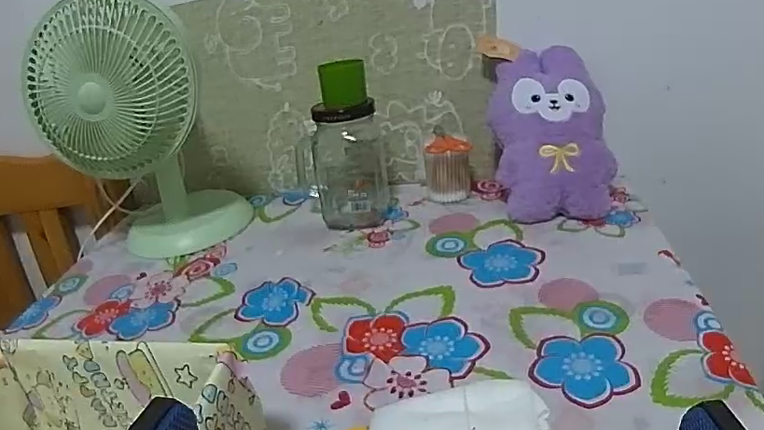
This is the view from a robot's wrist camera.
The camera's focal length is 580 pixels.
gripper opening for the purple plush rabbit (inches): 4.7
more distant: the white cloth at pixel (481, 427) or the purple plush rabbit: purple plush rabbit
